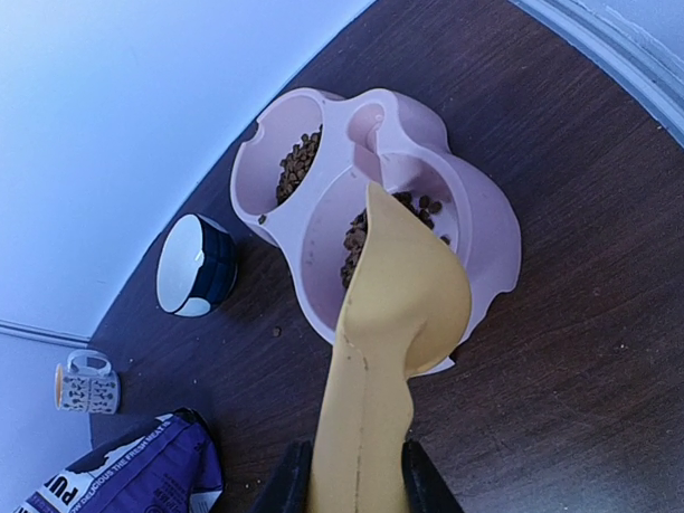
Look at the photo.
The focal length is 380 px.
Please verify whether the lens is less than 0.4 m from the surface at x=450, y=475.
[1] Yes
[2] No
[1]

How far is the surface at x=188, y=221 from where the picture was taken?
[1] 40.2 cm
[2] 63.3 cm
[1]

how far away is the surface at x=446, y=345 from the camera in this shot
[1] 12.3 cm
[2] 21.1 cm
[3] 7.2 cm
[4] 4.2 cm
[1]

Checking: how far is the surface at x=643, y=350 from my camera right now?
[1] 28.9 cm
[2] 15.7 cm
[2]

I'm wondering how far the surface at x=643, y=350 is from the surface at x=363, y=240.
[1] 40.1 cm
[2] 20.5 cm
[2]

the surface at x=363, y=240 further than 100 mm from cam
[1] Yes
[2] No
[1]

